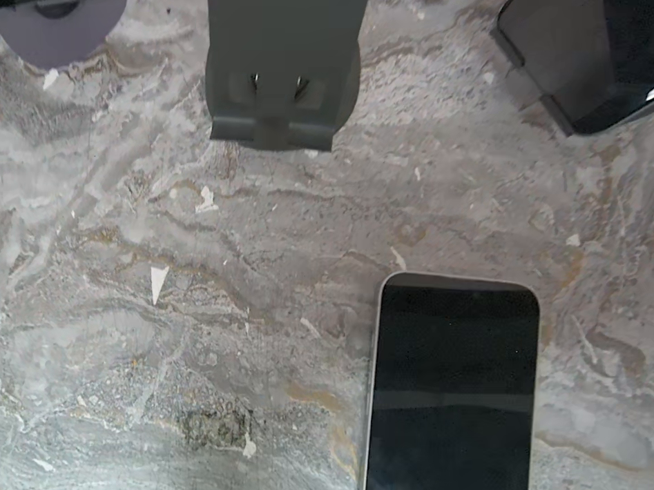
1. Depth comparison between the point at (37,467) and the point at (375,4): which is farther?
The point at (375,4).
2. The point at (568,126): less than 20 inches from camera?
Yes.
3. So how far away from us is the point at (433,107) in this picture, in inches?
~11 inches.
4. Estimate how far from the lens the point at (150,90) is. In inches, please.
~10 inches.
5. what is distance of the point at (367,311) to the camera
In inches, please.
~10 inches.
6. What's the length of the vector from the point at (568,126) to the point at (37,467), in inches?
~12 inches.
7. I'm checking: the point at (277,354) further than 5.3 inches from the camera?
Yes.
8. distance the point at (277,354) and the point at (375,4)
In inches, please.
~7 inches.
